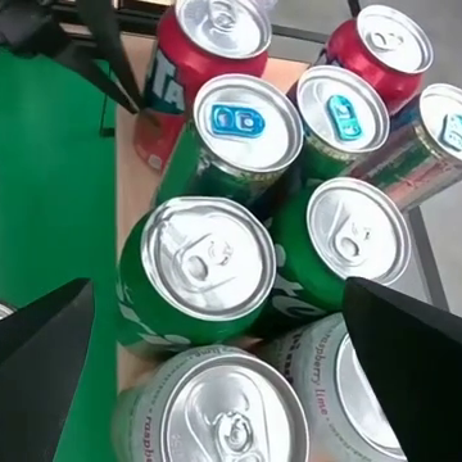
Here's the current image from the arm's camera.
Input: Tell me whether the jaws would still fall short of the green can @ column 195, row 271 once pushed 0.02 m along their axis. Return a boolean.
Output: True
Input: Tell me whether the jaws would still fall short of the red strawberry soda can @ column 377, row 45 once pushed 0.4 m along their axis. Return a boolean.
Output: False
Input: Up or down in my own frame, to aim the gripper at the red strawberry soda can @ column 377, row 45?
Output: It's up.
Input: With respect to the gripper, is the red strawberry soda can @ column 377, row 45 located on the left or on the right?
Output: Pretty sure it's right.
